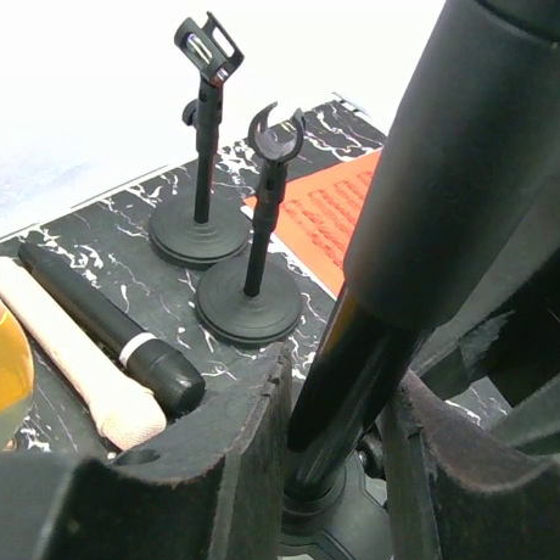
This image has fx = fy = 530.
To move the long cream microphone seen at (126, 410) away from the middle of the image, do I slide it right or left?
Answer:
left
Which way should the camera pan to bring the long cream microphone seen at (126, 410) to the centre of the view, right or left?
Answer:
left
